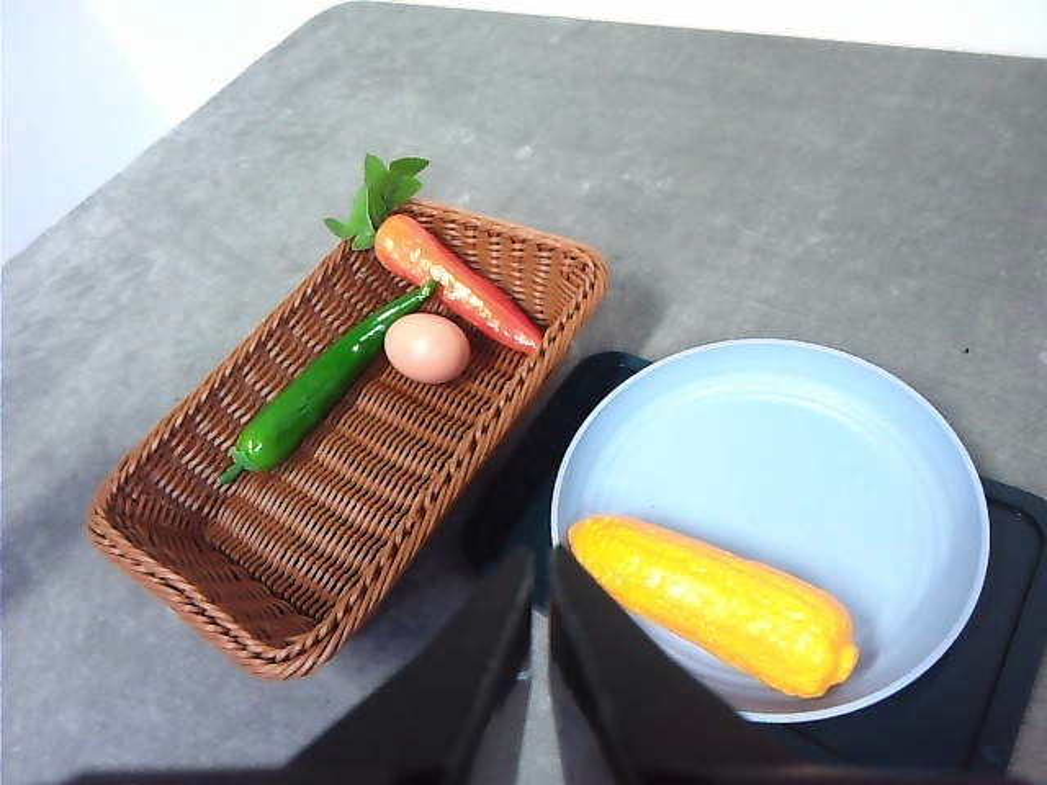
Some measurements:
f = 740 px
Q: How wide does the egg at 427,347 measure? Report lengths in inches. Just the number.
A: 2.1
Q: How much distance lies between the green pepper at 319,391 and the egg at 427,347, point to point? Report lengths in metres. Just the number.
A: 0.076
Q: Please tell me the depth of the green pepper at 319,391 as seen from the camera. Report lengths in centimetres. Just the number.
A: 47.0
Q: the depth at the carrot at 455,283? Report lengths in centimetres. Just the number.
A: 48.1
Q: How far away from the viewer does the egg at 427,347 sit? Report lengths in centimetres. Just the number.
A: 45.8
